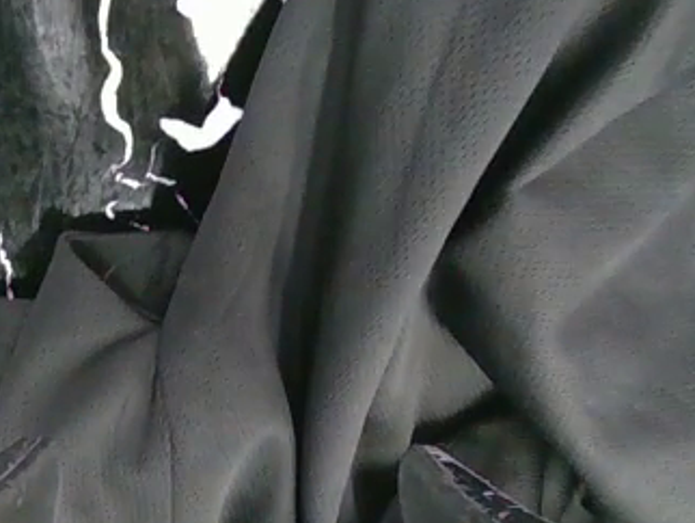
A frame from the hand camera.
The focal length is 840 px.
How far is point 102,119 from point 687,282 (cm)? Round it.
14 cm

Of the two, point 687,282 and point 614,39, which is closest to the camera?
point 614,39

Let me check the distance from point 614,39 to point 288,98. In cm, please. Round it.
7 cm

